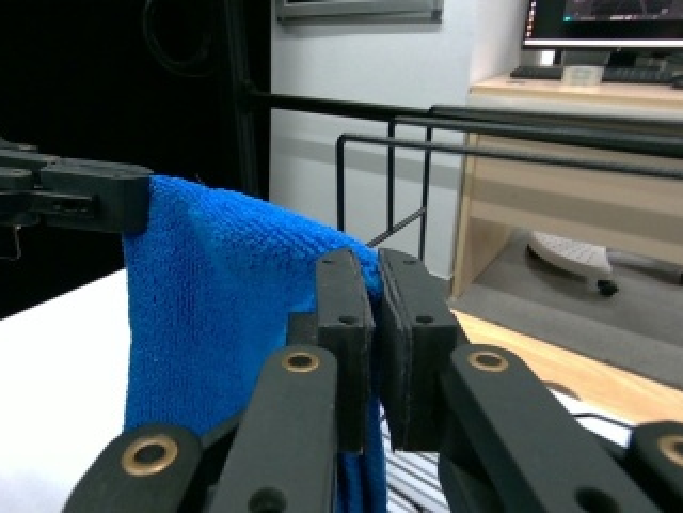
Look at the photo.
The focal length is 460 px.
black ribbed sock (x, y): Not found
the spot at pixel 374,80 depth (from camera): 5.1ft
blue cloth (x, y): 216,300
